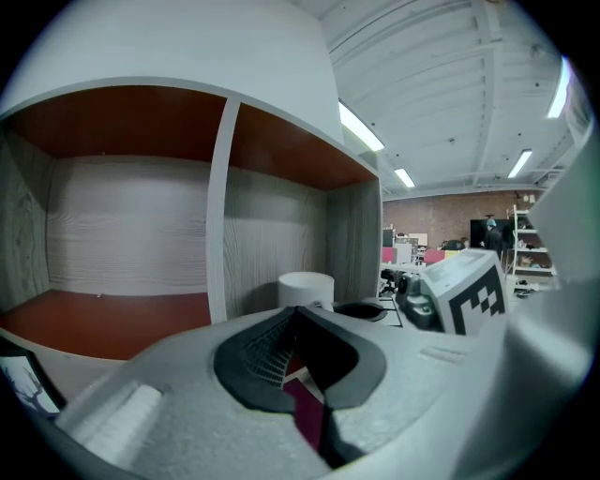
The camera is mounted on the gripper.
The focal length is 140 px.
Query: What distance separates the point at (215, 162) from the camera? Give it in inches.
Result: Roughly 3.2 in.
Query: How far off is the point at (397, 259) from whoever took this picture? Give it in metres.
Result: The depth is 1.809 m.
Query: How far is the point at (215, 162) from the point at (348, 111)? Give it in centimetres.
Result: ~171.4 cm
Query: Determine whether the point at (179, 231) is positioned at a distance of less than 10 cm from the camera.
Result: No
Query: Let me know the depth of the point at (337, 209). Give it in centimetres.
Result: The point at (337, 209) sits about 30.8 cm away.
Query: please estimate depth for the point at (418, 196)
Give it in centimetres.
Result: The depth is 324.6 cm.
